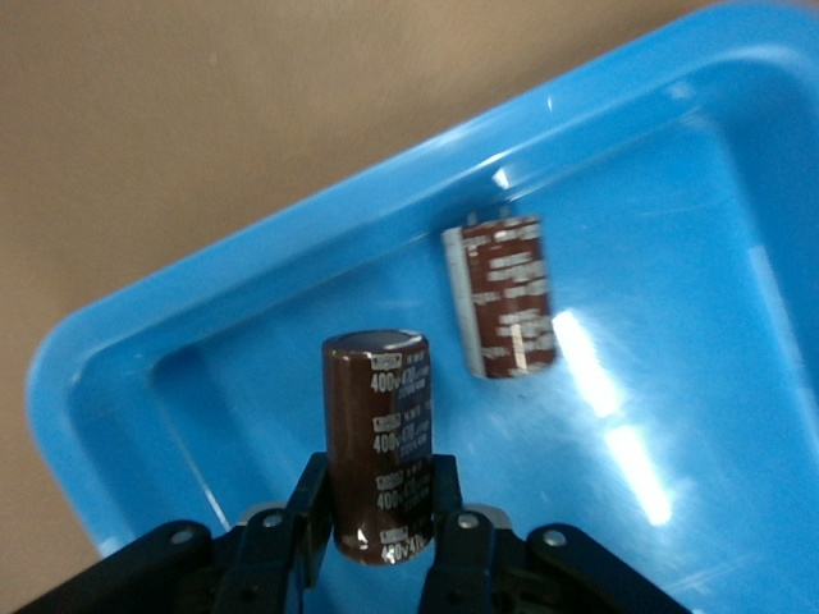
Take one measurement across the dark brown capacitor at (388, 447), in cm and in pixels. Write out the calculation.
Actual span: about 2.8 cm
Edge pixels: (326, 449), (430, 446)
Apparent span = sqrt((430 - 326)^2 + (449 - 446)^2) = 104 px
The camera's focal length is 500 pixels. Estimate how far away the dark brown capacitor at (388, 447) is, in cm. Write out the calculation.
Depth = focal length * actual span / apparent span = 500 * 2.8 / 104 = 13.5 cm
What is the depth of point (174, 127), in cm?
17.0
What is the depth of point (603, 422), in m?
0.176
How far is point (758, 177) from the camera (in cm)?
15.3
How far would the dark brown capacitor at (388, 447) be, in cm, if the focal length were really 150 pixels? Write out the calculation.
Depth = focal length * actual span / apparent span = 150 * 2.8 / 104 = 4.0 cm
